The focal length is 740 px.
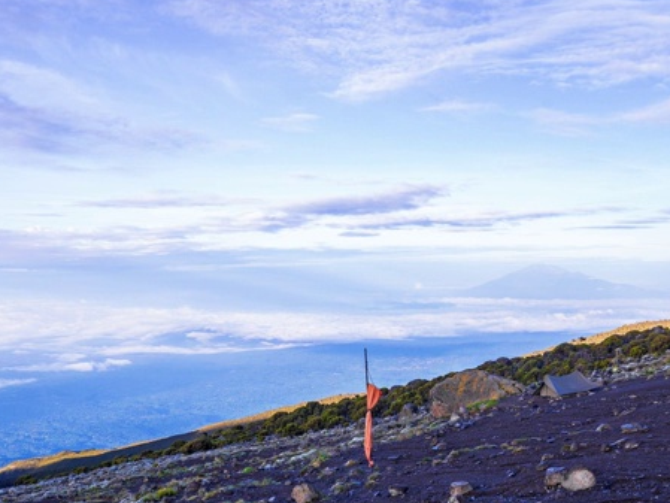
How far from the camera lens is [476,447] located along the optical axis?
54.1ft

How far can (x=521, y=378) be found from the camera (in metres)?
33.5

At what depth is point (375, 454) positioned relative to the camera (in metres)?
18.4

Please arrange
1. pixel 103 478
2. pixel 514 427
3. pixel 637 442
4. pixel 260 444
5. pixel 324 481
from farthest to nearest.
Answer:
pixel 260 444 > pixel 103 478 > pixel 514 427 > pixel 324 481 > pixel 637 442

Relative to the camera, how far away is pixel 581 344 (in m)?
43.8

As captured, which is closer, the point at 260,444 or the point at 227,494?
the point at 227,494

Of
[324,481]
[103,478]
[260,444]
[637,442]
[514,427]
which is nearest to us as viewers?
[637,442]

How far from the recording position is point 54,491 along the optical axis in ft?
73.2

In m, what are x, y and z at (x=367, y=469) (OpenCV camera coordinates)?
(0.70, 4.66, 15.78)

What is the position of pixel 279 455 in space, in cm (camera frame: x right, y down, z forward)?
(-168, 621, 2235)

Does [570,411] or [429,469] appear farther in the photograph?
[570,411]

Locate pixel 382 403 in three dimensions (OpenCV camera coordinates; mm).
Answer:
(2302, 7351, 35621)

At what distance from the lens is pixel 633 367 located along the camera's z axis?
2810cm

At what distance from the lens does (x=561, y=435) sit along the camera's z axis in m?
15.8

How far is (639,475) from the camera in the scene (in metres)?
10.4

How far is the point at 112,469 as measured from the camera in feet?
95.0

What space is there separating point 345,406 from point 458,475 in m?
24.5

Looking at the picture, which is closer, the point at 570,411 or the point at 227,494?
the point at 227,494

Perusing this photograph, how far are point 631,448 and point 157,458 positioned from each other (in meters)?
23.5

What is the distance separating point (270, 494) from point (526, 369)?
23.6m

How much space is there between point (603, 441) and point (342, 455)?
7.46 metres

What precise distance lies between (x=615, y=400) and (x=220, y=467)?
11.5m

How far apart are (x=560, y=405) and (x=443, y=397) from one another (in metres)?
6.41
